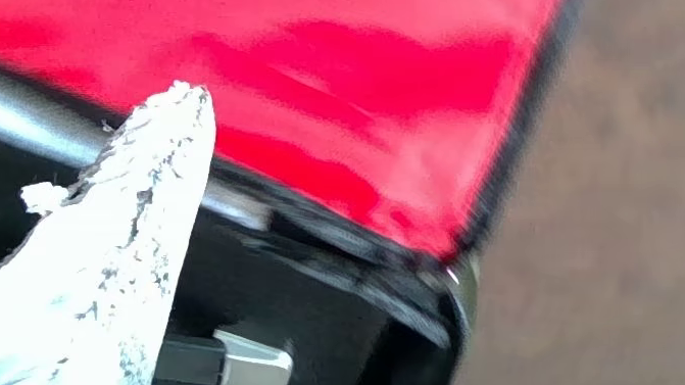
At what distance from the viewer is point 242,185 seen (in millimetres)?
245

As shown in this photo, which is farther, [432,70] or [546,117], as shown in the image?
[546,117]

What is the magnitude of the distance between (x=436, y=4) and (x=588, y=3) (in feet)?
0.30

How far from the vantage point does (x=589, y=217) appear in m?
0.39

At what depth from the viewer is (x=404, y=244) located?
0.804ft

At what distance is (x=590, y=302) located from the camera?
0.42 metres

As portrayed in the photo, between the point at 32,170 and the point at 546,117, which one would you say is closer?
the point at 32,170

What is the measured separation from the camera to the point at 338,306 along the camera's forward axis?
270 mm

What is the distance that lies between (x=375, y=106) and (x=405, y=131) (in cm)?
1.6

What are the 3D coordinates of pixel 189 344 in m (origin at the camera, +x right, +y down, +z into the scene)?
(-0.064, 0.064, 0.293)

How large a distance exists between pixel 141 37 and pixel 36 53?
0.04 m

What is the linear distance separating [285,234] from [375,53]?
0.09 metres

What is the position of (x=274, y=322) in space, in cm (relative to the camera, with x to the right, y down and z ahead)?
(-2.8, 5.4, 28.5)

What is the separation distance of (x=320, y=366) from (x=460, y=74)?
0.14m

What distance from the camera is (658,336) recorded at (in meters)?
0.43

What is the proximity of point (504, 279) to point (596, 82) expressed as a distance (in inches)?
5.85

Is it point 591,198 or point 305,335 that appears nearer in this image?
point 305,335

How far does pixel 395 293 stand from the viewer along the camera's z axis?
0.799 ft

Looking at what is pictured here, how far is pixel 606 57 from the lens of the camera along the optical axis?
0.33 m

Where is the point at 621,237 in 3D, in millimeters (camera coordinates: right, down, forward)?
(171, 28, 391)

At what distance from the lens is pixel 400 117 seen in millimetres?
264
